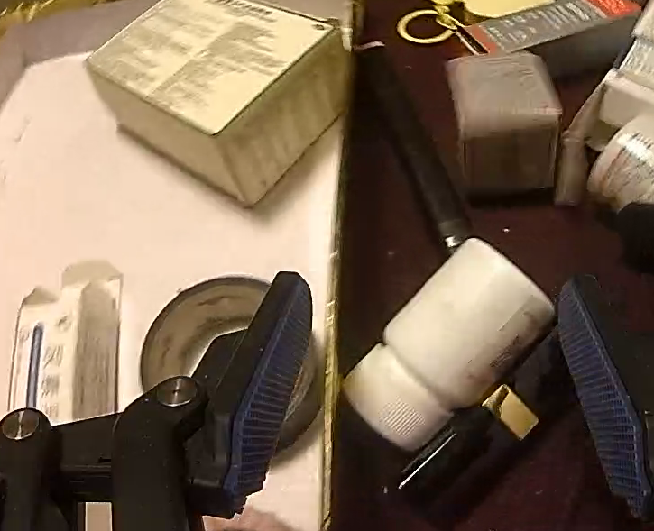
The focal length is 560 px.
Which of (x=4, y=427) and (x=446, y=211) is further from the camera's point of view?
(x=446, y=211)

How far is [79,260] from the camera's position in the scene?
212mm

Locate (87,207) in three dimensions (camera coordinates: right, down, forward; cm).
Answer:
(-10.5, -2.0, 22.5)

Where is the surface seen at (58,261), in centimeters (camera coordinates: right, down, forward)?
(-11.1, 0.3, 21.2)

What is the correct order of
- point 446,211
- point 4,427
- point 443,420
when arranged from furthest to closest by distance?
point 446,211 → point 443,420 → point 4,427

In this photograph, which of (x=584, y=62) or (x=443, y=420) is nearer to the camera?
(x=443, y=420)

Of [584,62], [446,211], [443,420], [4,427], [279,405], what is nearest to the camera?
[4,427]

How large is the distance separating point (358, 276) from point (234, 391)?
0.353 ft

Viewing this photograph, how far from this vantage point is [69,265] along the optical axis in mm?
211

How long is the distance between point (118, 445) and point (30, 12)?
0.947 ft

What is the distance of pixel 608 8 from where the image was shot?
0.210 metres

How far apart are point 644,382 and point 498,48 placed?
16.3 cm

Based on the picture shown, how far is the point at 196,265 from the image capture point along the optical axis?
202 millimetres

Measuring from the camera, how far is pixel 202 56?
0.655ft

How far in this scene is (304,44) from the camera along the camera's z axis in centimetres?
19.3

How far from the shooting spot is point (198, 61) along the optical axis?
19.8 centimetres

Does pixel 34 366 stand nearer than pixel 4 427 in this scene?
No

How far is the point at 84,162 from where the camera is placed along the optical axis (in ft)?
0.788

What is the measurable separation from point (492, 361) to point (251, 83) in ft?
0.398

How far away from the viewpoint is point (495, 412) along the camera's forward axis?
0.475 feet

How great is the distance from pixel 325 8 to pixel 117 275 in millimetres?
161

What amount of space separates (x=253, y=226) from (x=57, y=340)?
0.275 ft

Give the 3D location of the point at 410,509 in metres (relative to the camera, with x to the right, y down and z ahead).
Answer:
(0.021, 0.071, 0.149)
